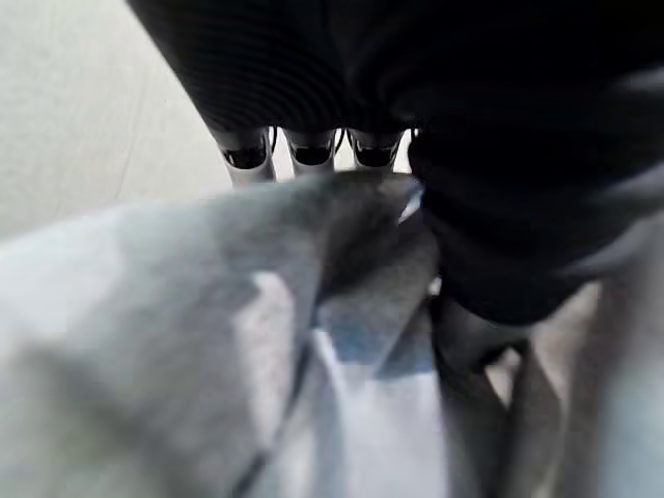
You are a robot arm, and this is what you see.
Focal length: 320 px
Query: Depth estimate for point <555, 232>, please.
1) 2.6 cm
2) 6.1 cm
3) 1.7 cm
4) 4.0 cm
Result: 2
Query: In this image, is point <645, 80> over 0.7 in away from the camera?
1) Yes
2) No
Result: 1
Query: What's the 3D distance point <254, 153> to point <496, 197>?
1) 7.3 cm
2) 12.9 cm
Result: 1
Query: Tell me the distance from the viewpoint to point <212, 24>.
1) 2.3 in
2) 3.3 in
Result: 1
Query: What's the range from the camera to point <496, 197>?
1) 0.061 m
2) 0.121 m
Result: 1
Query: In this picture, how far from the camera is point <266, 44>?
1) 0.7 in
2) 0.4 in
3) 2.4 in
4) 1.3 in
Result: 3
